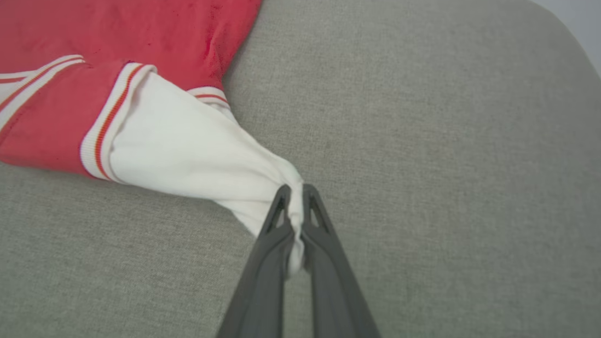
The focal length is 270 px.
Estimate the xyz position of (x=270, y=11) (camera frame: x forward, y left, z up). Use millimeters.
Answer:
(272, 30, 160)

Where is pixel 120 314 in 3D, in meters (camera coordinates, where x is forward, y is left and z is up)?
(0.142, 0.102, -0.082)

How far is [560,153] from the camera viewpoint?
200 mm

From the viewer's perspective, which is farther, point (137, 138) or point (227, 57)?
point (227, 57)

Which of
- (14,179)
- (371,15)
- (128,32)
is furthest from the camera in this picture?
(371,15)

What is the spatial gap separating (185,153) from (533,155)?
238 mm

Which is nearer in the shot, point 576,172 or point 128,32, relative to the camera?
point 576,172

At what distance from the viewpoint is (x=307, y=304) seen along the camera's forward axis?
147 millimetres

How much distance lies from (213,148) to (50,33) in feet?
0.834

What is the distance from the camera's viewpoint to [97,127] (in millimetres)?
123

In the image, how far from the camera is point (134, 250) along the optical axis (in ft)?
0.512

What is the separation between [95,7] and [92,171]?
22.6 centimetres

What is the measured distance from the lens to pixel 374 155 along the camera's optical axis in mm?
190

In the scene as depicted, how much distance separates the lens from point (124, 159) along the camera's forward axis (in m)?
0.119

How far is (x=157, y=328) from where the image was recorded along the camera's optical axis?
0.140m

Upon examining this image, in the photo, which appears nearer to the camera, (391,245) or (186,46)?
(391,245)

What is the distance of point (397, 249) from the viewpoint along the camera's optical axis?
0.162m

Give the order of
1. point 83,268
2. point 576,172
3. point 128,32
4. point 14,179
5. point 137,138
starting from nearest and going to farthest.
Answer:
1. point 137,138
2. point 83,268
3. point 14,179
4. point 576,172
5. point 128,32

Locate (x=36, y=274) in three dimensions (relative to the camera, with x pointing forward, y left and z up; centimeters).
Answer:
(14.9, 16.0, -6.4)

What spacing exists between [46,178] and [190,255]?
0.393ft

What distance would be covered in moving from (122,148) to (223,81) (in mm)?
118

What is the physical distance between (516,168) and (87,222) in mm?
294

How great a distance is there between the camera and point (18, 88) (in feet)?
0.510
